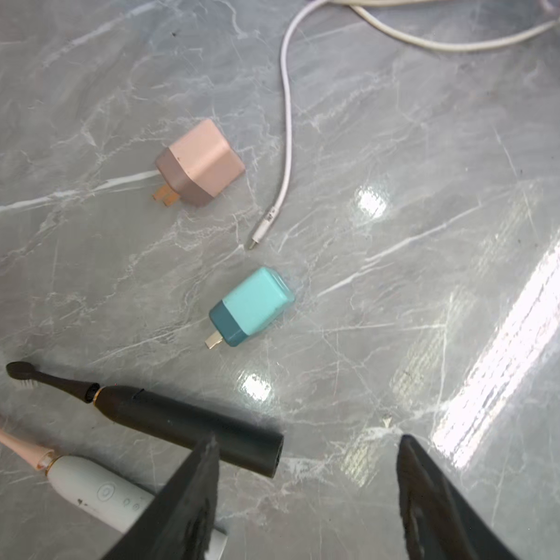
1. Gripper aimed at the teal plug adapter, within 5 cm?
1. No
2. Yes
2
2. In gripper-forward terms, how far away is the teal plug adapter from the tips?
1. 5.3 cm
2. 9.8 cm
2
